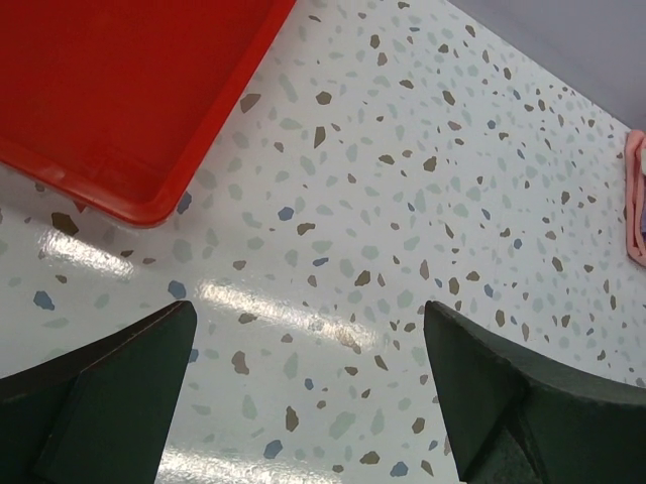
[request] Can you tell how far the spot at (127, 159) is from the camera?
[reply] 30.8cm
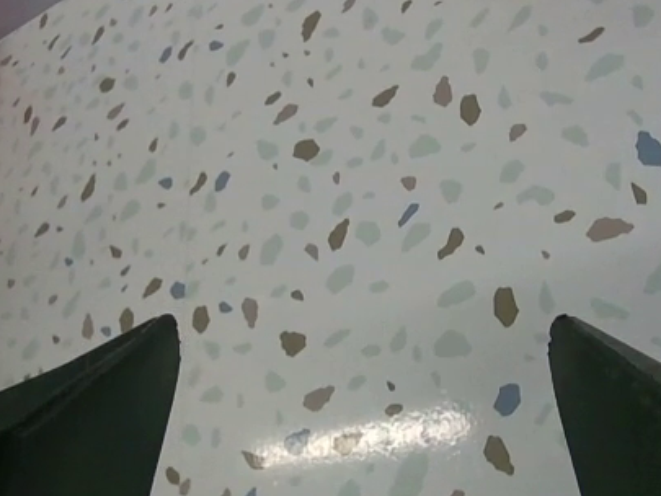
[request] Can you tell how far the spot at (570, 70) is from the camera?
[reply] 33.7cm
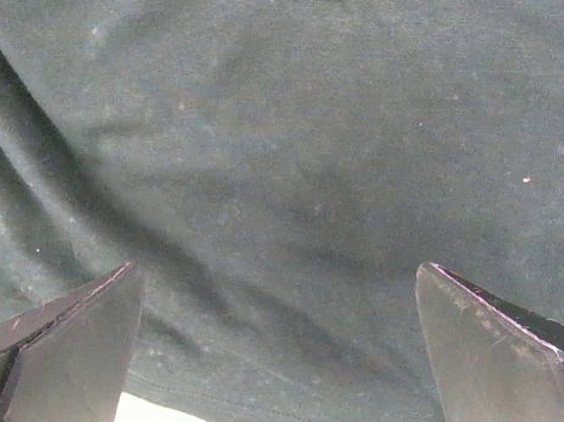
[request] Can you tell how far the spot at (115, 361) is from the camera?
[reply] 12.5cm
